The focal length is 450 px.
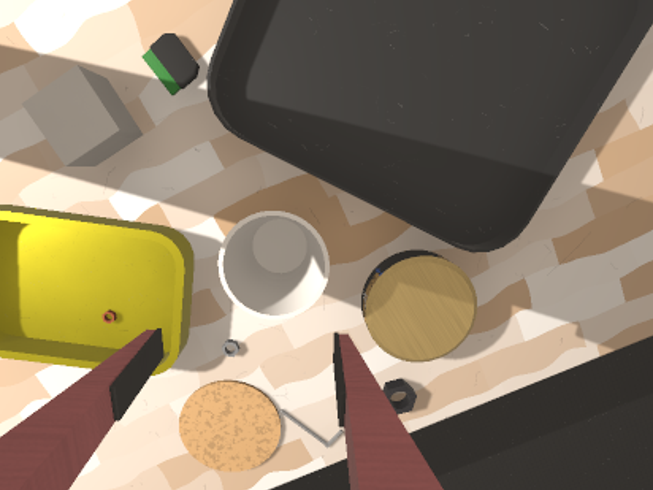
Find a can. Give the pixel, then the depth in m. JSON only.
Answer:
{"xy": [419, 305], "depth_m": 0.335}

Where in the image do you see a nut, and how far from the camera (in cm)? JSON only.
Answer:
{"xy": [230, 352], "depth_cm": 36.6}

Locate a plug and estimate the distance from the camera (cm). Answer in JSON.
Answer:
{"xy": [171, 62], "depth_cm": 32.3}

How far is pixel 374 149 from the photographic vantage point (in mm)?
347

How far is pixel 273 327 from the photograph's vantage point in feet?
1.207

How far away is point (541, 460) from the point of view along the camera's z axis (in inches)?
50.68

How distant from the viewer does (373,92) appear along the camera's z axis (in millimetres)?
340

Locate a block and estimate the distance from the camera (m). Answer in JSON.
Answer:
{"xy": [83, 118], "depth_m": 0.291}

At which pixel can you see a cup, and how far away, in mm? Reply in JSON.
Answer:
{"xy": [273, 265], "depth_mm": 355}

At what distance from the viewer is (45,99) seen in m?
0.288

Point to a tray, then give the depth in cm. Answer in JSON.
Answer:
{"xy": [67, 284], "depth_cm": 34.9}

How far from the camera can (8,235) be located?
1.117 ft

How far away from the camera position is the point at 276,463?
390 mm
